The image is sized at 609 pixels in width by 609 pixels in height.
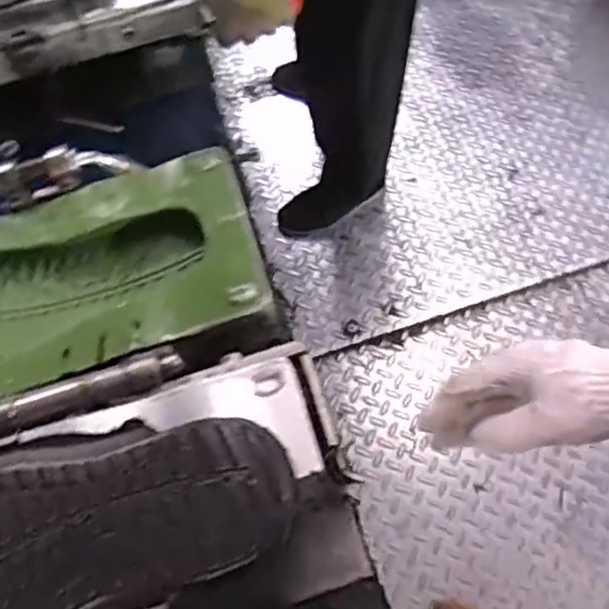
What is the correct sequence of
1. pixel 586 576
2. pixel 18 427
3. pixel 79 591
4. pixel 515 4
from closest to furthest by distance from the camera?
1. pixel 79 591
2. pixel 18 427
3. pixel 586 576
4. pixel 515 4

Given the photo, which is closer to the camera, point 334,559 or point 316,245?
point 334,559

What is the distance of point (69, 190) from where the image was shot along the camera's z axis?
602 mm

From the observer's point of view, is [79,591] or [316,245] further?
[316,245]

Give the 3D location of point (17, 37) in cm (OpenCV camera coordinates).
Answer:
(-30.0, -27.8, 66.6)

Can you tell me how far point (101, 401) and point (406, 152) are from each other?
45.15 inches

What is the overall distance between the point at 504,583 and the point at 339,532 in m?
0.694

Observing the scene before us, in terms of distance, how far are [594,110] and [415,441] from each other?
879 mm

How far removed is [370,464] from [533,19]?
1169 millimetres

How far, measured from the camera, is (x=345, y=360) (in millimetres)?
1326

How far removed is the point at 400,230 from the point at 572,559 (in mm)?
670

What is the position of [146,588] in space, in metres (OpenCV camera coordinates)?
(-0.100, 0.176, 0.453)

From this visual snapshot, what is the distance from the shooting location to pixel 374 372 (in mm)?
1321

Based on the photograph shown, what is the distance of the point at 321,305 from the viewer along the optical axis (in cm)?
136.9

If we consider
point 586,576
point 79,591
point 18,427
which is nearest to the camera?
point 79,591

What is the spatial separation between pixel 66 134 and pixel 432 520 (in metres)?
0.873

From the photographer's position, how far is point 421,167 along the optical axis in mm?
1502

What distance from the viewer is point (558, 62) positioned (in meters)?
1.583

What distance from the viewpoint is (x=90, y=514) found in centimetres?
46.1

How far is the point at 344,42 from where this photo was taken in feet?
3.277

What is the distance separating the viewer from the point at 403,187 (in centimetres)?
147.5

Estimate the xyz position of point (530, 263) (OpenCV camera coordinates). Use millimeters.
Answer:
(460, -89, 1384)

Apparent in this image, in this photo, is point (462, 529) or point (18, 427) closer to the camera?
point (18, 427)
